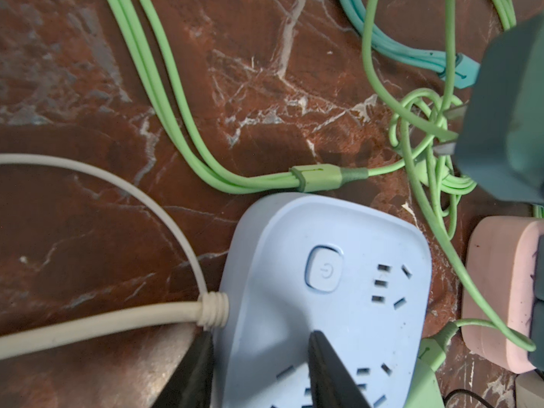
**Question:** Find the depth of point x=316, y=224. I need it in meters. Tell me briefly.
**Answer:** Measured from the camera, point x=316, y=224 is 0.096 meters away.

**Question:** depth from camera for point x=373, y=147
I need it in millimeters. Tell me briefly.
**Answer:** The camera is separated from point x=373, y=147 by 148 millimeters.

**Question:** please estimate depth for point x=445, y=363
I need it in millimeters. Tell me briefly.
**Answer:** Seen from the camera, point x=445, y=363 lies at a depth of 193 millimeters.

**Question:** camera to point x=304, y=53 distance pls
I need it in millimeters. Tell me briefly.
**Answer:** Point x=304, y=53 appears at a camera distance of 124 millimeters.

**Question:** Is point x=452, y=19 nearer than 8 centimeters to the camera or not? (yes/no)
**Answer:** No

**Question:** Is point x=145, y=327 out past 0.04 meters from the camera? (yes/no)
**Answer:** Yes

